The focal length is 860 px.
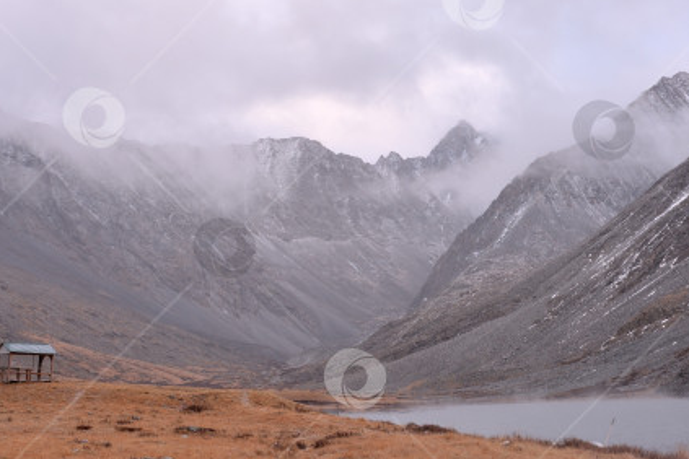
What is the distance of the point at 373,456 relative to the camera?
35.3m

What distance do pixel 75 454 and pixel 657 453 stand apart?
26.3 m

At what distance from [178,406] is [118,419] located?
1223 cm

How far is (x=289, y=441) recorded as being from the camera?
4188cm

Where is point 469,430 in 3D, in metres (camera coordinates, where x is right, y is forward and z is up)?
(11.34, 76.27, -18.23)

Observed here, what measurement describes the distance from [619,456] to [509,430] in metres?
38.0

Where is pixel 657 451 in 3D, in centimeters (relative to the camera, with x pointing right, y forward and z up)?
(1615, 4252, -1152)

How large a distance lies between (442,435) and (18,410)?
27406mm

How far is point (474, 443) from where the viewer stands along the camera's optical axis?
42437 mm

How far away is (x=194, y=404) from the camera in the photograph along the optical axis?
213 ft

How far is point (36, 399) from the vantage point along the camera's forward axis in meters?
61.1

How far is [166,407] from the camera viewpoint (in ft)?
209

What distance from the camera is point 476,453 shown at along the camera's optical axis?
3691 centimetres

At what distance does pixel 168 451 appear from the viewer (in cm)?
3606

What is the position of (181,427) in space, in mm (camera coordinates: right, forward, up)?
(-8854, 48309, -10964)

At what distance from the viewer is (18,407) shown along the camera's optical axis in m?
58.4
